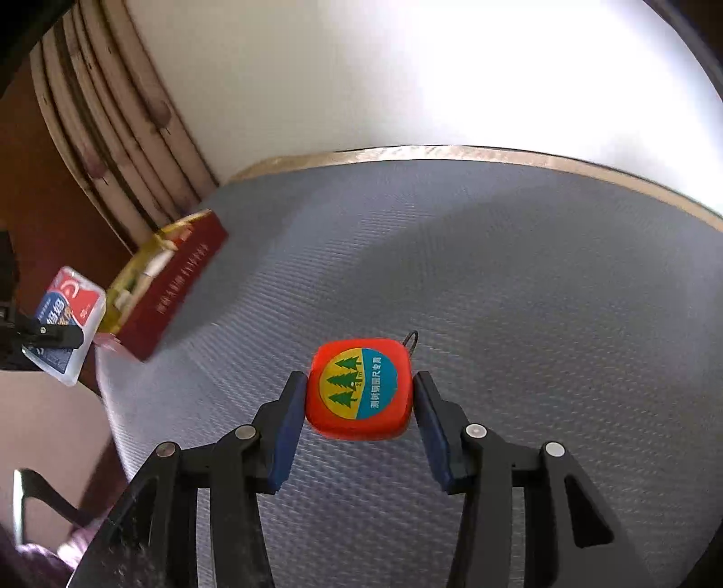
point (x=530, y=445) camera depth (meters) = 0.121
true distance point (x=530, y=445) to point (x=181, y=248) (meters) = 0.422
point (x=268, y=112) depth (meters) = 0.494
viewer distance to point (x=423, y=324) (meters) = 0.198
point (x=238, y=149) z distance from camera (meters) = 0.646
